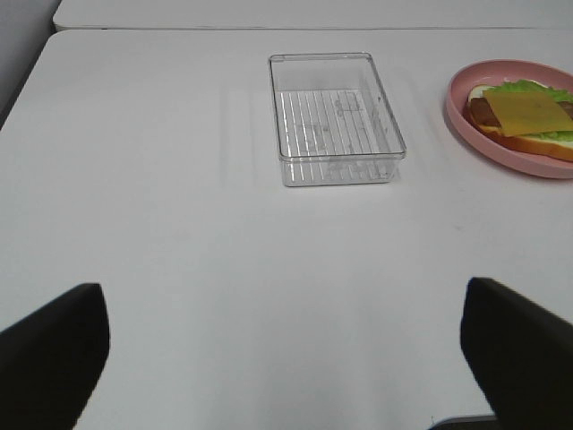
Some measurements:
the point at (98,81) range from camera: 0.592 m
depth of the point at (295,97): 0.587 m
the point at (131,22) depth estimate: 0.692 m
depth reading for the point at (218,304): 0.388 m
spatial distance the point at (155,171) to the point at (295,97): 0.212 m
